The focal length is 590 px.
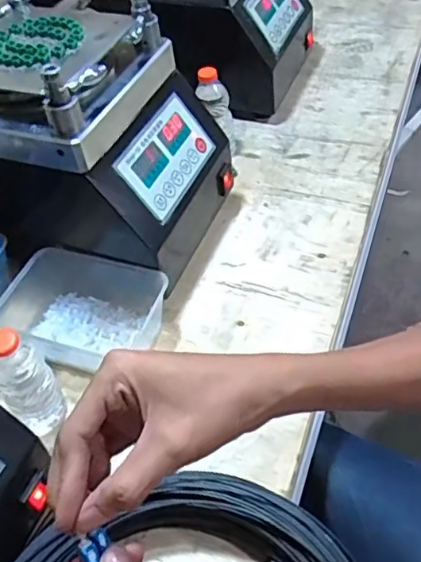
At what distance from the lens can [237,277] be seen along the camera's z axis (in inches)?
29.32

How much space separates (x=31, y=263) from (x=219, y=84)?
362 mm

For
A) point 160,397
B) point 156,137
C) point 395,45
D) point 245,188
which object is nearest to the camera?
point 160,397

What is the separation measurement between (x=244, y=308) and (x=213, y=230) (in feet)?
0.453

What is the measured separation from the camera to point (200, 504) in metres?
0.515

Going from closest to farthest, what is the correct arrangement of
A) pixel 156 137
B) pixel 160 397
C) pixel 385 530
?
1. pixel 160 397
2. pixel 385 530
3. pixel 156 137

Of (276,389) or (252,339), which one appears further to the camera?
(252,339)

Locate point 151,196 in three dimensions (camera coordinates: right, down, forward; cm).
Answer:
(-6.6, -9.4, 65.1)

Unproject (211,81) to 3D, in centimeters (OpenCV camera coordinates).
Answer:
(0.2, -28.3, 81.8)

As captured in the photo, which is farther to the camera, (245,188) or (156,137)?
(245,188)

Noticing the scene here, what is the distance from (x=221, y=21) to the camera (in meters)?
0.832

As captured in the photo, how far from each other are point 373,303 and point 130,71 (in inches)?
47.95

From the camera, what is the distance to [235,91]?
931 mm

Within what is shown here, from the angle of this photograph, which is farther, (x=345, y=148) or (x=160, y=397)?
(x=345, y=148)

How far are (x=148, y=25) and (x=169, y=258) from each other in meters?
0.289

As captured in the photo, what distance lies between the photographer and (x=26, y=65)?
23.28 inches

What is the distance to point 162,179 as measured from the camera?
0.669 metres

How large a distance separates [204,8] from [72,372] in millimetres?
536

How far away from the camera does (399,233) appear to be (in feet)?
6.129

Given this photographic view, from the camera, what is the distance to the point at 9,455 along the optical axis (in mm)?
493

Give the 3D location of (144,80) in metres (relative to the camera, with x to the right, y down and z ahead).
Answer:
(-0.074, -0.227, 0.652)

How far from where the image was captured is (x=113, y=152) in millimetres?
619

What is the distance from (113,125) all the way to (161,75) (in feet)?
0.358
